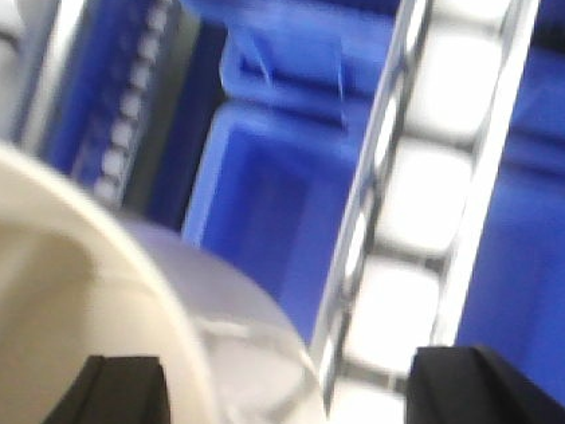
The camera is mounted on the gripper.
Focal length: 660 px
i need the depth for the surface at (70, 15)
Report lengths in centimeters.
22.8cm
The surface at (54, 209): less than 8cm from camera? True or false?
false
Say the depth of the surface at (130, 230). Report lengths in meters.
0.110m
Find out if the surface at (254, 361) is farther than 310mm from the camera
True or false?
false
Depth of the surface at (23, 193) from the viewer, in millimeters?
160mm
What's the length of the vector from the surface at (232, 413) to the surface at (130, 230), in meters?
0.035m
